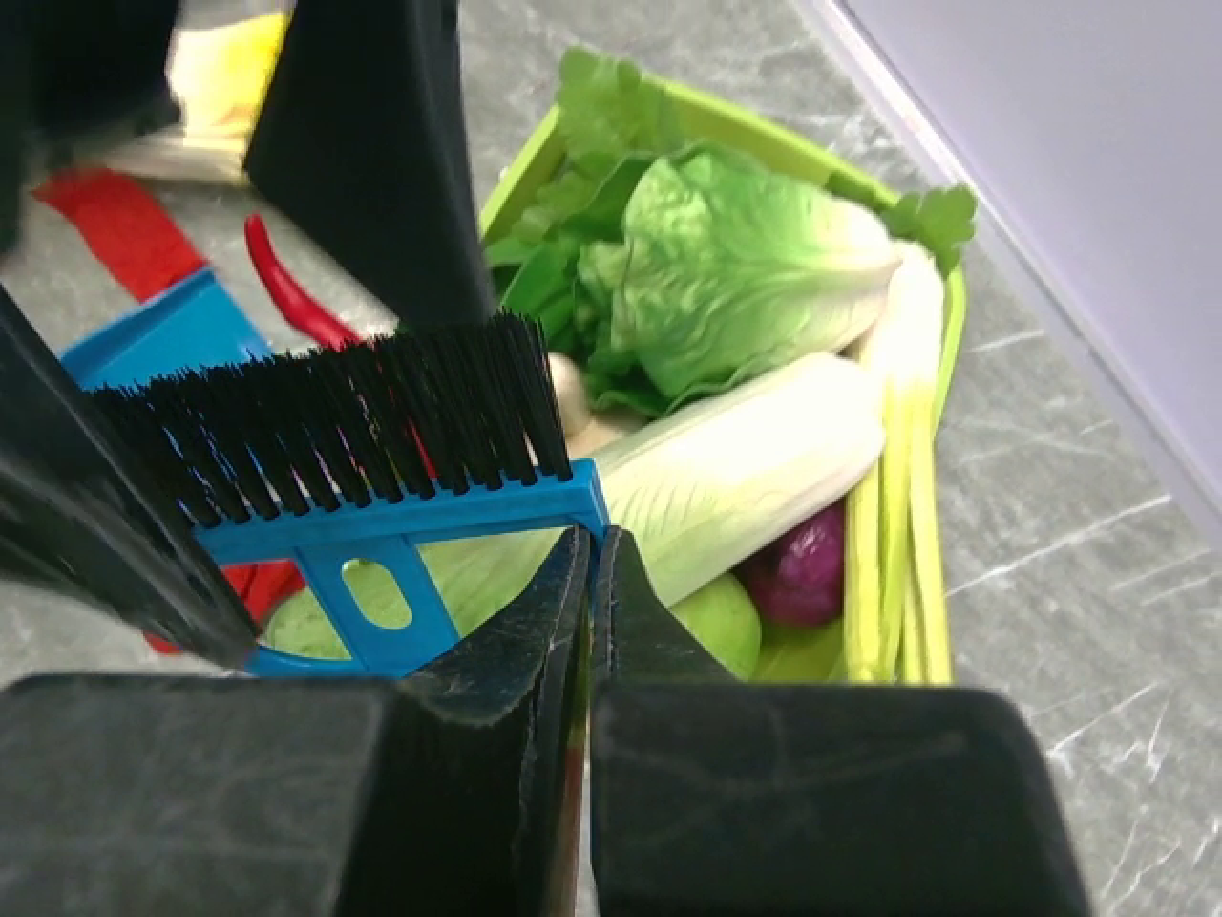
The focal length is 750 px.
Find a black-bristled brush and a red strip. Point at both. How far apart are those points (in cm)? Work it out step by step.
Black-bristled brush: pixel (287, 457), depth ~ 14.2 cm
Red strip: pixel (121, 220), depth ~ 45.1 cm
Offset in the image plane ~ 28.1 cm
Depth offset = 45.1 - 14.2 = 30.9 cm
Distance = sqrt(offset in the image plane**2 + depth offset**2) = sqrt(28.1**2 + 30.9**2) = 41.8 cm
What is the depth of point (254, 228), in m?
0.352
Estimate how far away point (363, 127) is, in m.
0.154
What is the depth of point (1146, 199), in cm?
46.8
